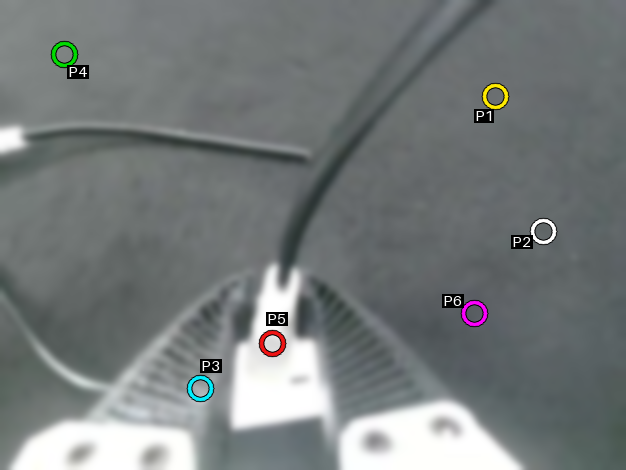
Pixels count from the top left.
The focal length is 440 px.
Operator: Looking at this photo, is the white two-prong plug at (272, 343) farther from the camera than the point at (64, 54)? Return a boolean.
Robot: False
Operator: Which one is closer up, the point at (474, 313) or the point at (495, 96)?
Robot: The point at (474, 313)
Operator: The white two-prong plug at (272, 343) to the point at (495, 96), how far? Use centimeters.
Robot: Around 14.7 cm
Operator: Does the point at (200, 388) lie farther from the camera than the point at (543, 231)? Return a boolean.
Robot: False
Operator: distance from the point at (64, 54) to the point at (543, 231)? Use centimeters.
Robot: Around 23.9 cm
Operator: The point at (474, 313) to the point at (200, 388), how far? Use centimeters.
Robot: Around 10.6 cm
